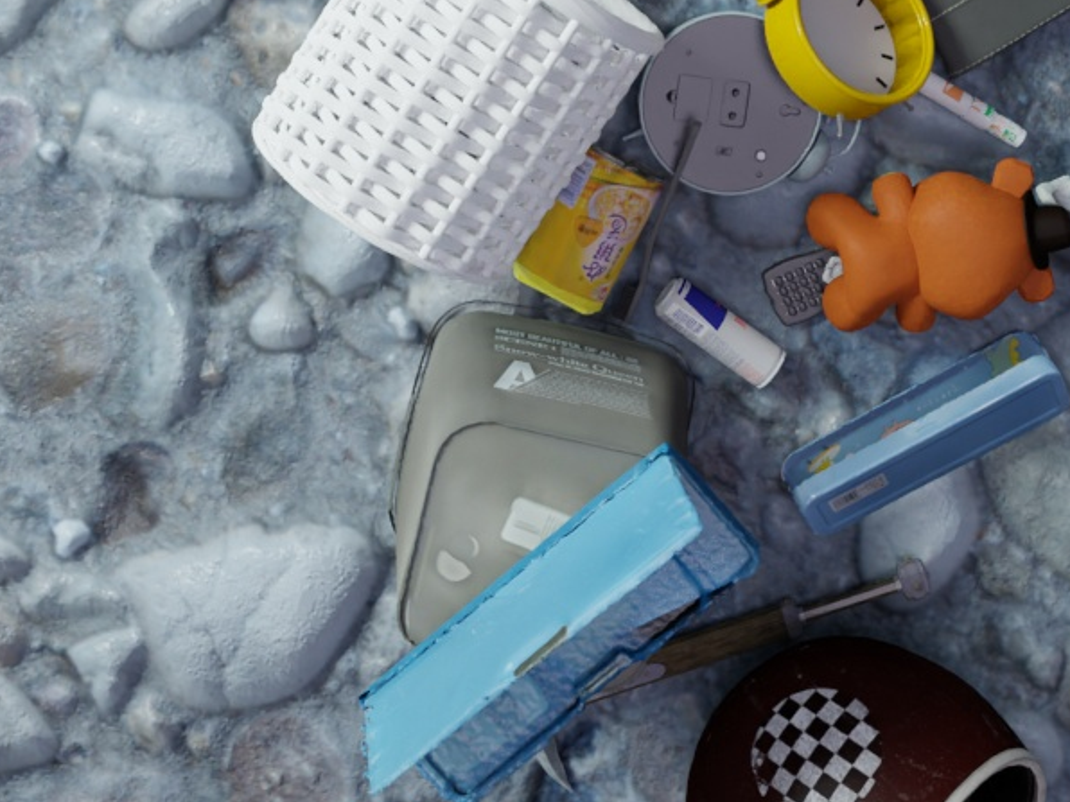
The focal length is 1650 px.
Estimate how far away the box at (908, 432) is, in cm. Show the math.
Edge pixels: (796, 506), (1055, 364)
Physical size ≈ 21.0 cm
Size in the image = √((1055 − 796)² + (506 − 364)²) = 295 px
Depth = focal length × physical size ÷ size in the image = 1650 × 21.0 ÷ 295 = 117.5 cm
